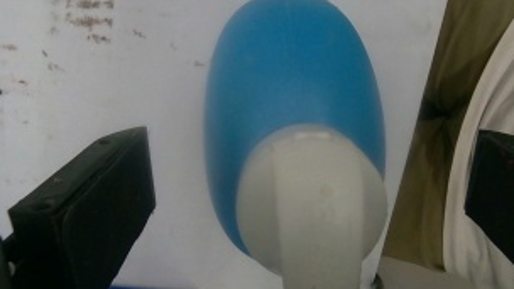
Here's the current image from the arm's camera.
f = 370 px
### Planning a pinch grasp on the cap: how wide is it?
roughly 3.3 centimetres

### Depth reading at the cap?
roughly 7.2 centimetres

